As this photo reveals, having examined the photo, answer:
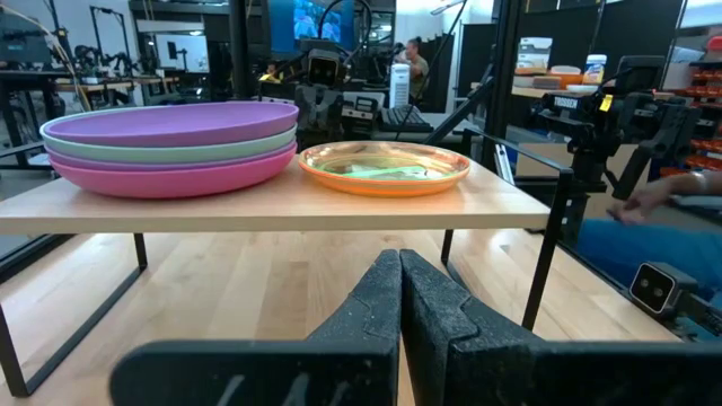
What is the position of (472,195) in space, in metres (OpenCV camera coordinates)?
(0.091, -0.009, 0.309)

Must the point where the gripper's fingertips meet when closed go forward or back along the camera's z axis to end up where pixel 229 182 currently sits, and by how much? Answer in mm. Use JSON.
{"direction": "forward", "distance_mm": 163}

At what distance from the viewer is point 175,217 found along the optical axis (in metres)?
0.243

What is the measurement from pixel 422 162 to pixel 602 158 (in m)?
0.651

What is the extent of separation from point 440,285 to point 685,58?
4387 millimetres

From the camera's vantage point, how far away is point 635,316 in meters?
0.399

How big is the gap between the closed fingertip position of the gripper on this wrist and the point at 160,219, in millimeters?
198

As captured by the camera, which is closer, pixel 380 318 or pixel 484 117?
pixel 380 318

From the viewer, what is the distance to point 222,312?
386 millimetres

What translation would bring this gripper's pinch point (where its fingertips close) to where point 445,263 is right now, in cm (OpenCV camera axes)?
(10.0, 5.9, 38.9)

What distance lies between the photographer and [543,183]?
2.751ft

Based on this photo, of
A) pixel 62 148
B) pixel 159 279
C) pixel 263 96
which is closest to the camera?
pixel 62 148

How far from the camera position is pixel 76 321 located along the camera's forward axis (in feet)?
1.188

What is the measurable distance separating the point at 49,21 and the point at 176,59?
115.2 cm

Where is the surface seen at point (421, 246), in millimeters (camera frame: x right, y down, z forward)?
(86, 60, 548)

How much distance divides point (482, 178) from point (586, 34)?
10.501ft

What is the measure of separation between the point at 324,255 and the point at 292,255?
0.044m

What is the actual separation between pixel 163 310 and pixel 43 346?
0.098m

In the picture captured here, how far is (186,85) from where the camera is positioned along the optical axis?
4397 millimetres

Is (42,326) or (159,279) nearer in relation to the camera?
(42,326)

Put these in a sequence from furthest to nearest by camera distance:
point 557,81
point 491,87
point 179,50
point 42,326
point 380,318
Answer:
point 179,50
point 557,81
point 491,87
point 42,326
point 380,318

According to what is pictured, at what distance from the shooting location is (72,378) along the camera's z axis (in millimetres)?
298

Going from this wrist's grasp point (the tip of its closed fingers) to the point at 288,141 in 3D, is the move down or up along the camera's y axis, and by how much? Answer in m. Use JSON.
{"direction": "up", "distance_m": 0.076}

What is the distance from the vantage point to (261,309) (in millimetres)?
394

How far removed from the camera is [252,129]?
27.0 centimetres

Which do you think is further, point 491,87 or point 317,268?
point 491,87

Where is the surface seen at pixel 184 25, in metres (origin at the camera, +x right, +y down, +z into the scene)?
(-2.075, -2.092, 4.180)
